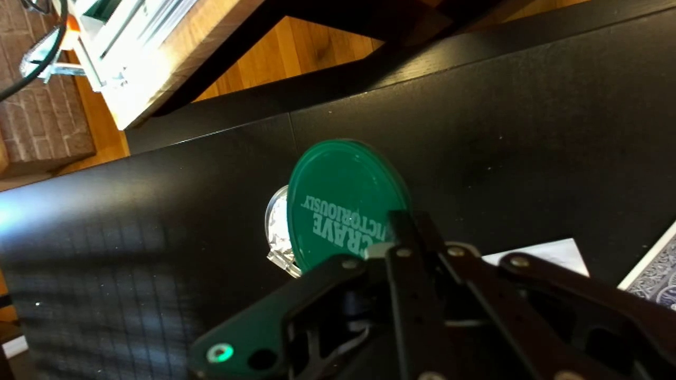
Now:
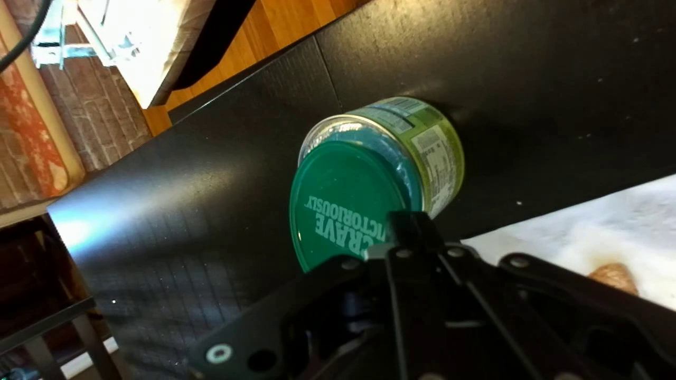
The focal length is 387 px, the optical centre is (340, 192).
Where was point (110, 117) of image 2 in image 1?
[46, 109]
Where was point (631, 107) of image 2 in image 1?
[483, 206]
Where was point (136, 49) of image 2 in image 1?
[125, 81]
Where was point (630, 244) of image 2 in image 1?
hidden
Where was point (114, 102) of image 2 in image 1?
[54, 94]
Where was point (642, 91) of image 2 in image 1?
[489, 198]
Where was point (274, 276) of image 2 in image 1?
[221, 292]
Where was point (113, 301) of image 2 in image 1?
[36, 303]
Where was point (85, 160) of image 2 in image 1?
[11, 149]
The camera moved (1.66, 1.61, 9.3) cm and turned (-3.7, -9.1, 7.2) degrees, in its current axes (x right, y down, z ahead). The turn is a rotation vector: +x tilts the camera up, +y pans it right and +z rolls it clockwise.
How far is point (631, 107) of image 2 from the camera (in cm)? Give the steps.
Match in image 1: (483, 206)
Lens distortion: small
With the camera's turn undone = (483, 206) rotated by (3.7, 9.1, -7.2) degrees = (557, 158)
Shift in x = 557 - 631 = -74 px
Pixels from centre = 557 - 340 = 217 px
Depth = (focal length * move right - pixels from centre * move ahead) / shift = (387 * 1.66 - 217 * 9.3) / (-74) = (642.42 - 2018.1) / (-74) = -1375.68 / (-74) = 18.6 cm
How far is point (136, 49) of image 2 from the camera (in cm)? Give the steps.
Match in image 1: (125, 81)
Lens distortion: small
With the camera's turn undone = (125, 81) rotated by (3.7, 9.1, -7.2) degrees = (184, 86)
Shift in x = 184 - 136 = 48 px
Pixels from centre = 184 - 340 = -156 px
Depth = (focal length * move right - pixels from centre * move ahead) / shift = (387 * 1.66 - (-156) * 9.3) / 48 = (642.42 - (-1450.8)) / 48 = 2093.22 / 48 = 43.6 cm
